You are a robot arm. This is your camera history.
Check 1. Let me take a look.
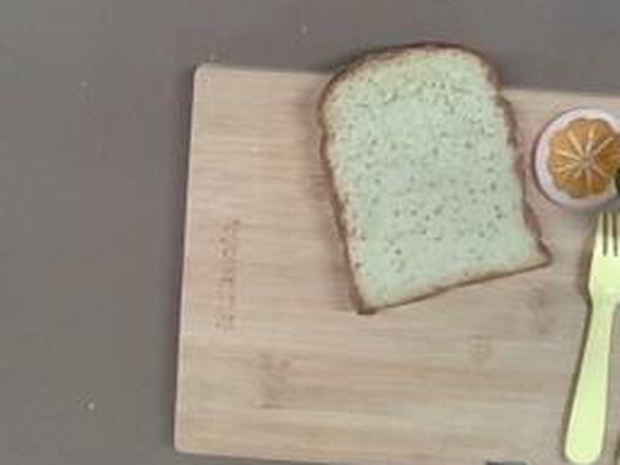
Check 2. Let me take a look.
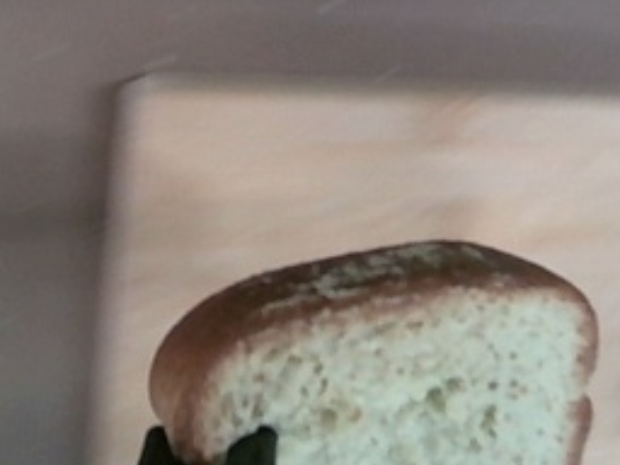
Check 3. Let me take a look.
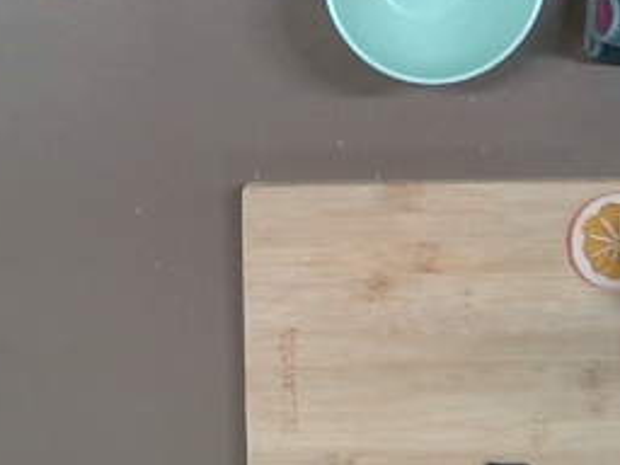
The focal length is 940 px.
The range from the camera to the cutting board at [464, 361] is 0.586 m.
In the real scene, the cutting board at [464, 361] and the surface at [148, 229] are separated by 0.210 m, point to point.
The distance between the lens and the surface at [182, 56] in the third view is 0.558 m.
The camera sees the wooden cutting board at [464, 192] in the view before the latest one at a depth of 0.313 m.
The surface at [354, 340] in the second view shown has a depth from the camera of 0.163 m.
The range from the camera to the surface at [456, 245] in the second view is 0.192 m.
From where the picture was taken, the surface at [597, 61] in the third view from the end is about 0.538 m away.
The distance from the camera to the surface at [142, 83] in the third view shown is 0.561 m.
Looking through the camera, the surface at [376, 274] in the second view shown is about 0.169 m away.
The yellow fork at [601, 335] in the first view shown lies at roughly 0.569 m from the camera.
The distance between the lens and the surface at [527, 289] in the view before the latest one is 0.179 m.
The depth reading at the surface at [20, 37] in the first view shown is 0.524 m.
